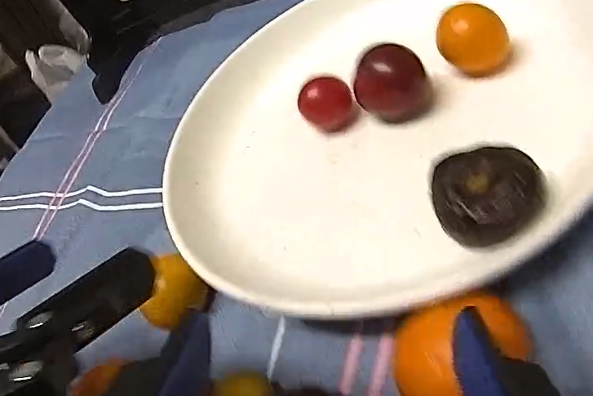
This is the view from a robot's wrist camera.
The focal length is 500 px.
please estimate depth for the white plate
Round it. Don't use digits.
Ten inches.
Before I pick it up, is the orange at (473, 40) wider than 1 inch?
Yep.
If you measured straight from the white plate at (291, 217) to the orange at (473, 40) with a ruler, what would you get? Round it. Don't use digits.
Five inches.
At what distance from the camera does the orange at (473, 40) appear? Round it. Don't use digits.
Nine inches.
